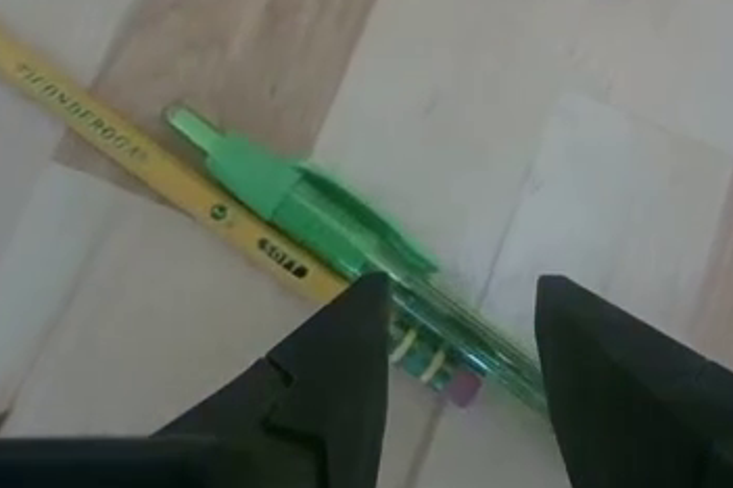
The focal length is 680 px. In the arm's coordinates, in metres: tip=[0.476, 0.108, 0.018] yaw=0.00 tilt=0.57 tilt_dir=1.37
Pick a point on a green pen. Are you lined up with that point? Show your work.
Green pen: pixel (316, 211)
Going straight down, the gripper lands at: (438, 302)
Offset right in the picture ≈ -0.024 m
Offset up in the picture ≈ 0.017 m
Picture right, in the arm's axes = (cos(yaw), sin(yaw)) = (cos(0.00), sin(0.00)) = (1.000, 0.000)
Picture up, in the arm's axes = (-sin(yaw), cos(yaw)) = (0.000, 1.000)
Move = offset right × picture right + offset up × picture up = -0.024 × (1.000, 0.000) + 0.017 × (0.000, 1.000) = (-0.024, 0.017) m
Goal = tip + move = (0.476, 0.108) + (-0.024, 0.017) = (0.452, 0.125) m
Distance to move = √((-0.024)² + 0.017²) = 0.029 m
Lined up (within 0.02 m)? 0.029 ≥ 0.02, so no
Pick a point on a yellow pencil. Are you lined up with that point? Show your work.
Yellow pencil: pixel (44, 96)
Going straight down, the gripper lands at: (438, 302)
Offset right in the picture ≈ -0.078 m
Offset up in the picture ≈ 0.040 m
Picture right, in the arm's axes = (cos(yaw), sin(yaw)) = (cos(0.00), sin(0.00)) = (1.000, 0.000)
Picture up, in the arm's axes = (-sin(yaw), cos(yaw)) = (0.000, 1.000)
Move = offset right × picture right + offset up × picture up = -0.078 × (1.000, 0.000) + 0.040 × (0.000, 1.000) = (-0.078, 0.040) m
Goal = tip + move = (0.476, 0.108) + (-0.078, 0.040) = (0.398, 0.148) m
Distance to move = √((-0.078)² + 0.040²) = 0.088 m
Lined up (within 0.02 m)? 0.088 ≥ 0.02, so no
